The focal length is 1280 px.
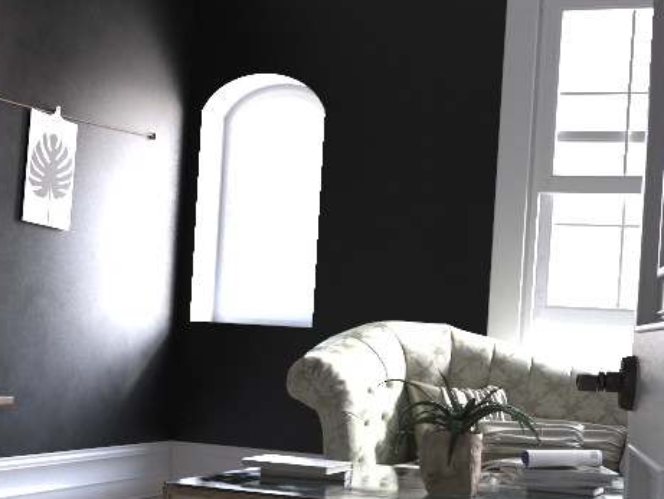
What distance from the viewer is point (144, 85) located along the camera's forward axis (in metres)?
7.65

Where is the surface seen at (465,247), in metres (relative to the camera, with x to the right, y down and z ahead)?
(0.77, -0.01, 7.35)

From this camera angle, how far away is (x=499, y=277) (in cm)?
711

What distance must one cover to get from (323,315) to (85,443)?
62.1 inches

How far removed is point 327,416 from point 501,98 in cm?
234

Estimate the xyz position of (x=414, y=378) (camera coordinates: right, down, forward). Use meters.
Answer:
(0.41, 0.65, 6.38)

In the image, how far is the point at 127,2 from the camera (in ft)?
24.5

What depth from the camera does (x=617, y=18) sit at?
7.04 m

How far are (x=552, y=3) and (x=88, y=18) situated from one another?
8.32 ft

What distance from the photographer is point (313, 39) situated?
25.7ft

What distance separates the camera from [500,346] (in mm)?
6595

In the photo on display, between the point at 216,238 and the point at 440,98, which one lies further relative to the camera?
the point at 216,238

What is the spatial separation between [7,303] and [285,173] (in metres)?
2.30

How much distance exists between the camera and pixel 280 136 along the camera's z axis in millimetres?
8252

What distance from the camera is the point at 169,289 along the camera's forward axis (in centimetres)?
794

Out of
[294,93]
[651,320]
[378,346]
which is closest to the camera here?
[651,320]

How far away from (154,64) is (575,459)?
14.6 ft

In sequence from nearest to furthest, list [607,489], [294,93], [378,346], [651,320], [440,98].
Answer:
[651,320] → [607,489] → [378,346] → [440,98] → [294,93]

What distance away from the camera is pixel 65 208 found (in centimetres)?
691

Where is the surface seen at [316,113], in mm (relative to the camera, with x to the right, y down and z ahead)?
(-96, -852, 8166)

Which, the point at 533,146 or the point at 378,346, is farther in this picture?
the point at 533,146

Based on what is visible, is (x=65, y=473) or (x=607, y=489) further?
(x=65, y=473)

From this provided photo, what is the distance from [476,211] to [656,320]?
5734mm
